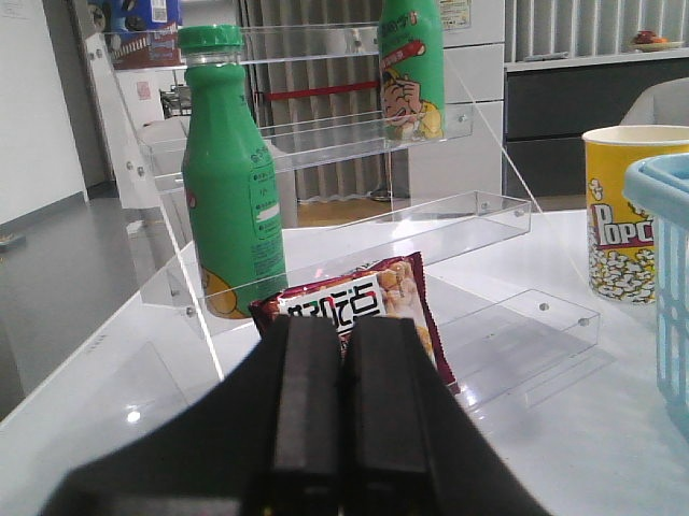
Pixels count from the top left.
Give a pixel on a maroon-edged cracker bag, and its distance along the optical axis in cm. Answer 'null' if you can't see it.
(366, 306), 38.6 cm
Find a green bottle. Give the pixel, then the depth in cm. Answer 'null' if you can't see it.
(227, 194), 36.4 cm
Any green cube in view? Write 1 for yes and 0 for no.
0
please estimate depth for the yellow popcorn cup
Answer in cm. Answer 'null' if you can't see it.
54.5 cm
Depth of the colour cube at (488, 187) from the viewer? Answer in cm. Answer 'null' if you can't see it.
null
